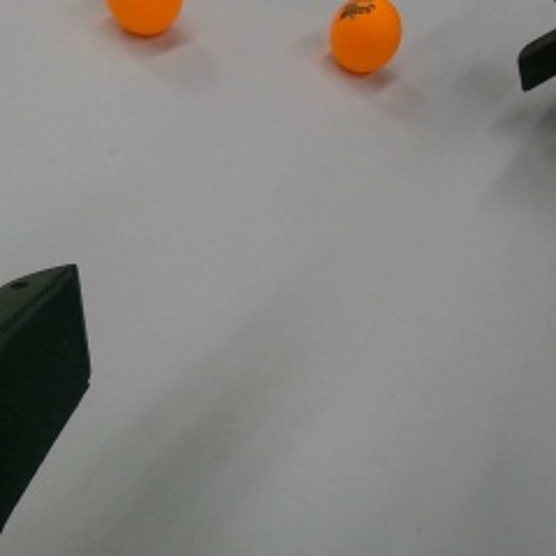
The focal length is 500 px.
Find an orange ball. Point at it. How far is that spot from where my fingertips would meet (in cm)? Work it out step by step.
Where the fingertips would meet: pixel (315, 287), depth ≈ 11.2 cm
Orange ball: pixel (364, 38), depth ≈ 26.9 cm
Ahead = object depth - fingertip depth = 26.9 - 11.2 = 15.7 cm
Right of the fingertips ≈ 4.0 cm
Down from the fingertips ≈ -13.1 cm
Total distance = √(ahead² + right² + down²) = √(15.7² + 4.0² + (-13.1)²) = 20.8 cm
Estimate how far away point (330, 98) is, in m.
0.276
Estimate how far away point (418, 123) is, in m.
0.280
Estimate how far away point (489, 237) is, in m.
0.241
